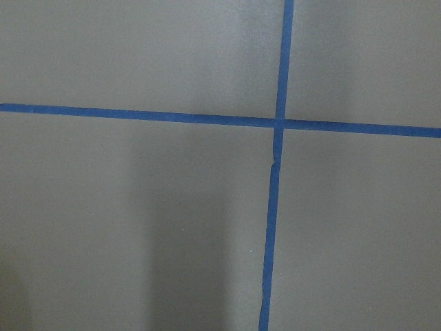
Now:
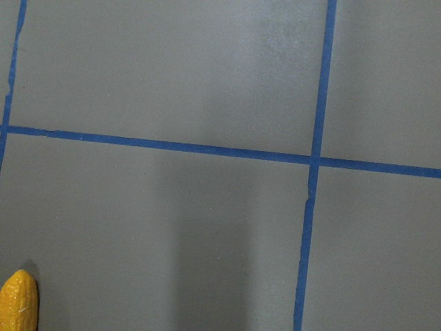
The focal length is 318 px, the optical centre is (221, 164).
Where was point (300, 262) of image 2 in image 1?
[267, 229]
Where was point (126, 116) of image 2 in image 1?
[79, 85]
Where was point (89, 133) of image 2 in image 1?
[41, 104]
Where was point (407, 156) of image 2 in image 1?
[374, 114]
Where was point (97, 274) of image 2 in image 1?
[57, 254]
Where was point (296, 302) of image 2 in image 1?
[264, 270]
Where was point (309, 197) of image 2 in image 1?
[274, 162]
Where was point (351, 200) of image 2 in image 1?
[317, 163]
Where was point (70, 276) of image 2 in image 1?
[29, 257]
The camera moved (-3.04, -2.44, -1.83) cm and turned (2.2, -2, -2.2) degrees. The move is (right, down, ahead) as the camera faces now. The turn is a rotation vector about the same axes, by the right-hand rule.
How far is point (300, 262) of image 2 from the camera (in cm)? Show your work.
In image 1: (267, 229)
Lens distortion: small
With the camera's turn undone = (267, 229) rotated by (-2.2, 2, 2.2) degrees = (276, 244)
Shift in x = 276 - 300 = -24 px
Pixels from centre = 276 - 221 = 55 px
Depth = (focal length * move right - pixels from centre * move ahead) / shift = (318 * (-3.04) - 55 * (-1.83)) / (-24) = (-966.72 - (-100.65)) / (-24) = -866.07 / (-24) = 36.1 cm
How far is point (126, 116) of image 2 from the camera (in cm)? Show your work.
In image 1: (79, 85)
Lens distortion: small
With the camera's turn undone = (79, 85) rotated by (-2.2, 2, 2.2) degrees = (96, 94)
Shift in x = 96 - 126 = -30 px
Pixels from centre = 96 - 221 = -125 px
Depth = (focal length * move right - pixels from centre * move ahead) / shift = (318 * (-3.04) - (-125) * (-1.83)) / (-30) = (-966.72 - 228.75) / (-30) = -1195.47 / (-30) = 39.8 cm
